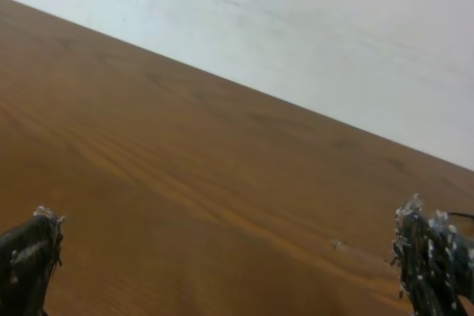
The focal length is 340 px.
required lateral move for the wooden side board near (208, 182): left
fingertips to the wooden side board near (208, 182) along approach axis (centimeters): 25.1
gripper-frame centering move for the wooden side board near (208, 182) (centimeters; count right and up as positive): -1.8, -14.5
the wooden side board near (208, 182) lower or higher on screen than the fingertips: higher
